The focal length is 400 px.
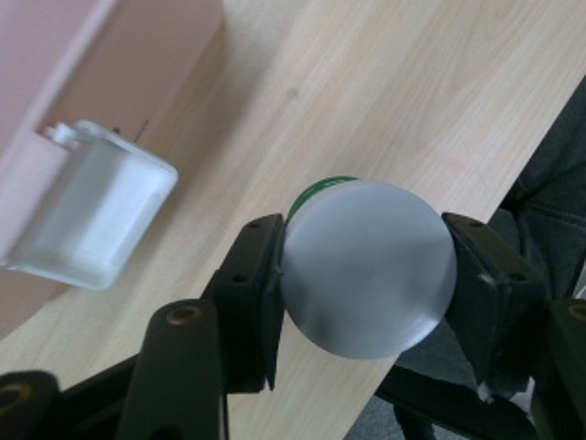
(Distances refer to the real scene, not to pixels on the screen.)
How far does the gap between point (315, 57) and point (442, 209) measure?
0.402 ft

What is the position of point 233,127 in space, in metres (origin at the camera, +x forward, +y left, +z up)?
(0.226, 0.033, 0.052)

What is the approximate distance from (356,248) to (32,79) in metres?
0.20

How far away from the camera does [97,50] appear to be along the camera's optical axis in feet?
0.33

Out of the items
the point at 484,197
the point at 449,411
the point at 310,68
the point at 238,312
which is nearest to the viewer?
the point at 238,312

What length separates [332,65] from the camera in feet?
0.75

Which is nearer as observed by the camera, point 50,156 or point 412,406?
point 50,156

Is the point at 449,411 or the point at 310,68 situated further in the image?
the point at 449,411

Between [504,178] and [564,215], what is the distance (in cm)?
14.5

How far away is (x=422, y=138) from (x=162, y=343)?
217 millimetres

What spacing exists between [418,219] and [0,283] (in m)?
0.14

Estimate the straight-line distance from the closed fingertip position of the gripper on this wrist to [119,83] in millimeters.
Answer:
90

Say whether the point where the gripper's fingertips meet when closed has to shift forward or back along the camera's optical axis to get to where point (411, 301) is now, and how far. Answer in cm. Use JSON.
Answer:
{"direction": "back", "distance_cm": 2.4}

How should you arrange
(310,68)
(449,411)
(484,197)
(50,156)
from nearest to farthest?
(50,156)
(310,68)
(484,197)
(449,411)

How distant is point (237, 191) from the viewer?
233 millimetres

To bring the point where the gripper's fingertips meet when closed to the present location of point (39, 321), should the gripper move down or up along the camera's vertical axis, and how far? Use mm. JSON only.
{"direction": "down", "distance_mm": 49}

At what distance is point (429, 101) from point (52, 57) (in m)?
0.21

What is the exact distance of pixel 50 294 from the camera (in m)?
0.23

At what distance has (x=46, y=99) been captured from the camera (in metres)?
0.10

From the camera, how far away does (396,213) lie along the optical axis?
0.09 m

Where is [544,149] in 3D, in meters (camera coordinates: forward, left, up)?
(0.348, -0.233, 0.065)

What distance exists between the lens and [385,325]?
8.9cm

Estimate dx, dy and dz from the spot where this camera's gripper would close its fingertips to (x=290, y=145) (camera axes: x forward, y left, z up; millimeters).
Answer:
(120, 20, 51)

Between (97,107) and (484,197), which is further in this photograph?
(484,197)

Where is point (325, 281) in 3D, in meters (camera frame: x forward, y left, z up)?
(0.089, -0.007, -0.014)

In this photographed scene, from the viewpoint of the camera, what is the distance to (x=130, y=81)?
0.451 feet

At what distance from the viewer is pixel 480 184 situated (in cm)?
25.1
